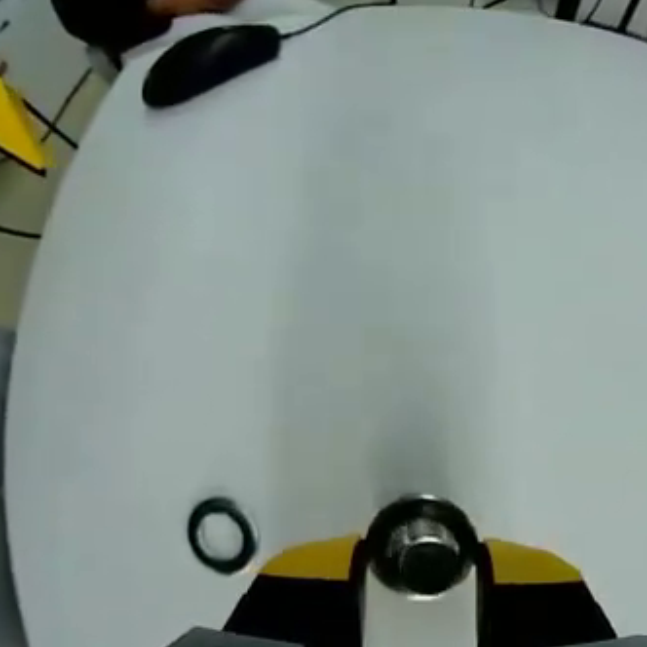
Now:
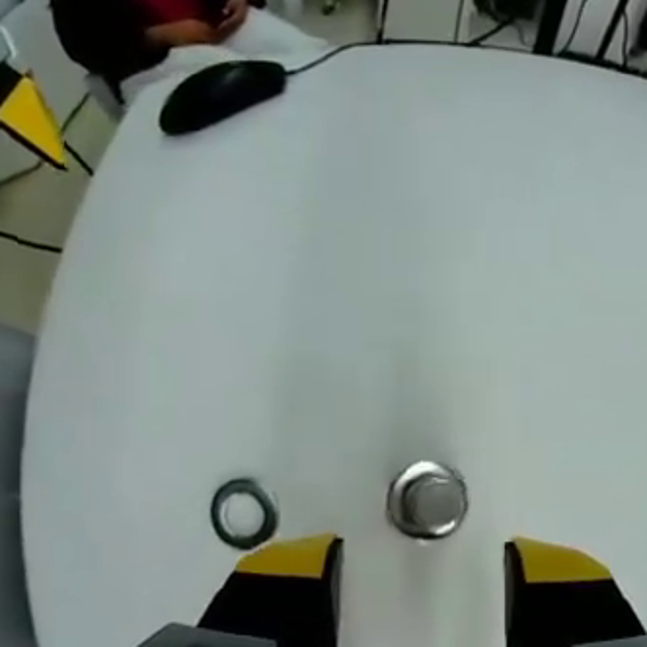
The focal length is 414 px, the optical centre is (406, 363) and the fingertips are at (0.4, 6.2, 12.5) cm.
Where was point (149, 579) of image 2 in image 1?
[135, 595]
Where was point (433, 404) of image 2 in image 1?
[431, 413]
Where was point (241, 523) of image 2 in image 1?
[220, 544]
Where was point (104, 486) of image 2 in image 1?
[87, 497]
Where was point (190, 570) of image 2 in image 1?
[173, 589]
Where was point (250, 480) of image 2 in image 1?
[229, 499]
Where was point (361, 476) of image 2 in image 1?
[351, 494]
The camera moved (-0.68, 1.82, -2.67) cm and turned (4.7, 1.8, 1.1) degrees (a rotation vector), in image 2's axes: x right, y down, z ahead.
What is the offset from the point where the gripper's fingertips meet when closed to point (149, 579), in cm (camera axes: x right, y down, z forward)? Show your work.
Same point in image 1: (135, 595)
Lens distortion: too large to triangulate
Depth by eye ≈ 16.3 cm
Right of the camera ≈ -13.4 cm
Down from the camera ≈ 11.3 cm
From the fingertips = (right, down, depth) - fingertips = (-13.4, 11.3, 16.3) - (0.4, 6.2, 12.5) = (-13.8, 5.1, 3.8) cm
If I closed now, would that point be between the fingertips? no
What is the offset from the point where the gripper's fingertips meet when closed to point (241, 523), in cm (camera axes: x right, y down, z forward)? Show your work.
Same point in image 1: (220, 544)
Lens distortion: too large to triangulate
Depth by eye ≈ 17.7 cm
Right of the camera ≈ -7.9 cm
Down from the camera ≈ 7.7 cm
From the fingertips = (right, down, depth) - fingertips = (-7.9, 7.7, 17.7) - (0.4, 6.2, 12.5) = (-8.3, 1.5, 5.2) cm
If I closed now, would that point be between the fingertips? no
